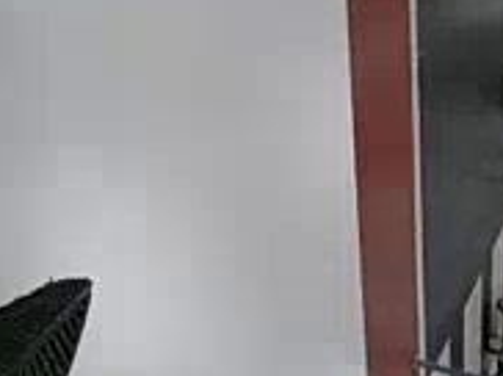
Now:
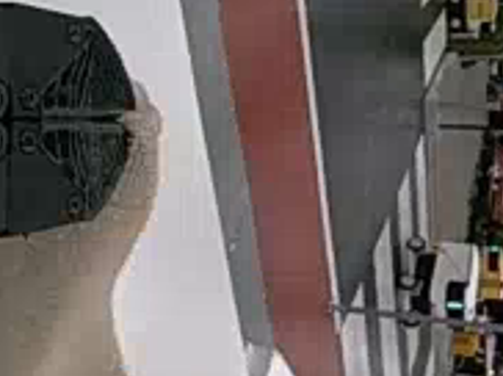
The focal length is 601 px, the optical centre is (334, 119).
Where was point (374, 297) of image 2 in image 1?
[460, 357]
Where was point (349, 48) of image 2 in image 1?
[456, 96]
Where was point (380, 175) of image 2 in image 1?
[475, 229]
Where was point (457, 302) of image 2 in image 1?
out of view
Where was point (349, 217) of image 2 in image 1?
[442, 270]
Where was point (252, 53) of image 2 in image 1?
[362, 96]
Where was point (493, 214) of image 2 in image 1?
out of view
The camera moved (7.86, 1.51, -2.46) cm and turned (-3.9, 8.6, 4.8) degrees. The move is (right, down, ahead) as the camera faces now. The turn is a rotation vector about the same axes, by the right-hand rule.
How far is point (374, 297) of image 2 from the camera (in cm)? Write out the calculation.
In image 1: (460, 357)
Lens distortion: small
Corrected for the turn = (460, 357) rotated by (3.9, -8.6, -4.8) degrees = (383, 299)
Shift in x = 383 - 374 = 9 px, too small to triangulate
Estimated depth ≈ 473.3 cm
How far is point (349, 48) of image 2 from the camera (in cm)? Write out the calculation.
In image 1: (456, 96)
Lens distortion: small
Corrected for the turn = (456, 96) rotated by (3.9, -8.6, -4.8) degrees = (361, 49)
Shift in x = 361 - 349 = 12 px
Pixels from centre = 361 - 334 = 27 px
Depth = (focal length * move right - pixels from centre * move ahead) / shift = (601 * 7.86 - 27 * (-2.46)) / 12 = (4723.86 - (-66.42)) / 12 = 4790.28 / 12 = 399.2 cm
